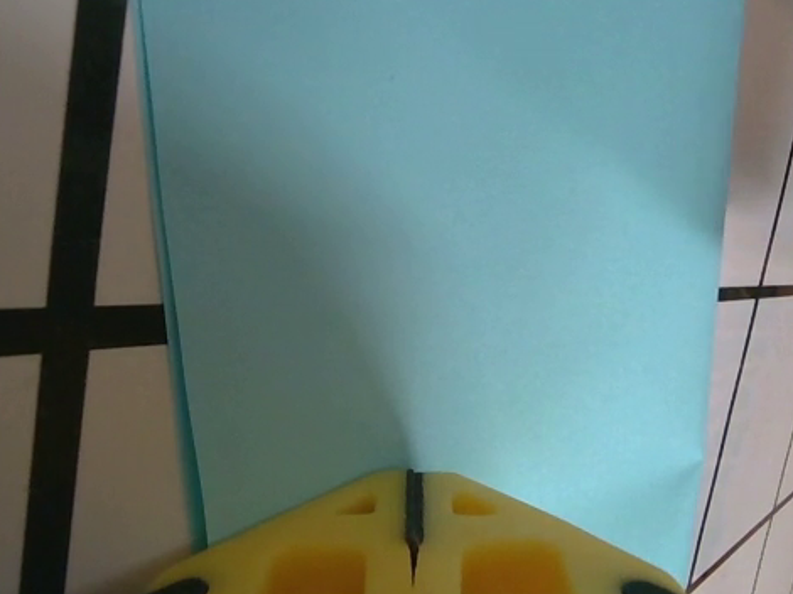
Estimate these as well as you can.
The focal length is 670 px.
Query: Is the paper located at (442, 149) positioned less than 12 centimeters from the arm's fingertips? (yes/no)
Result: Yes.
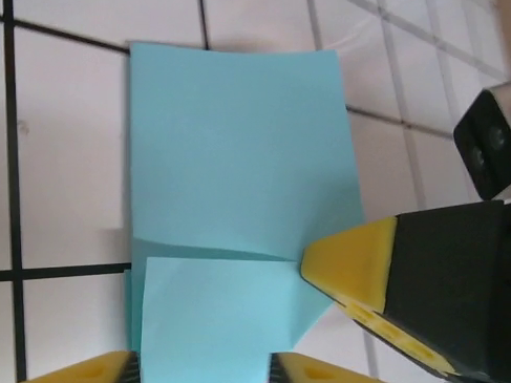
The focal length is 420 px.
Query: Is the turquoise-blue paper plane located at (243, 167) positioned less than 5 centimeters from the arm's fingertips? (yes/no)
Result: No.
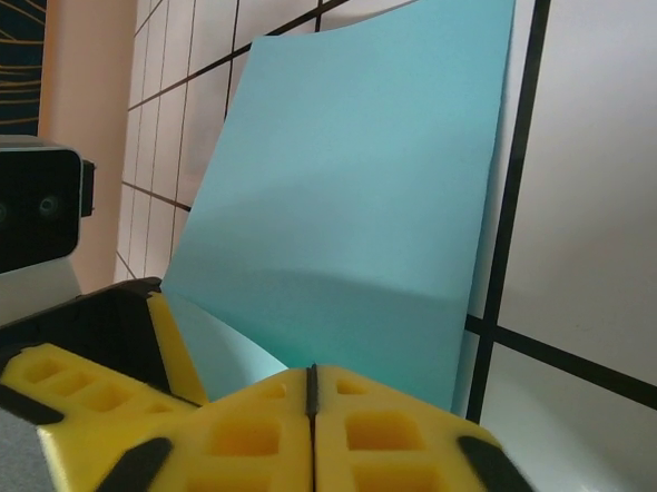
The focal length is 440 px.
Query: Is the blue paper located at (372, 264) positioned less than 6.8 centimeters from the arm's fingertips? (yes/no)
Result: Yes.
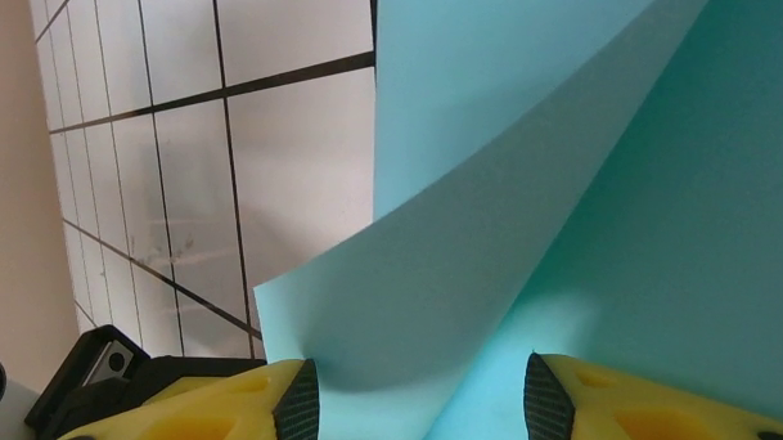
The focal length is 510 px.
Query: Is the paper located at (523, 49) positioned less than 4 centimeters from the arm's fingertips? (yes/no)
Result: No.
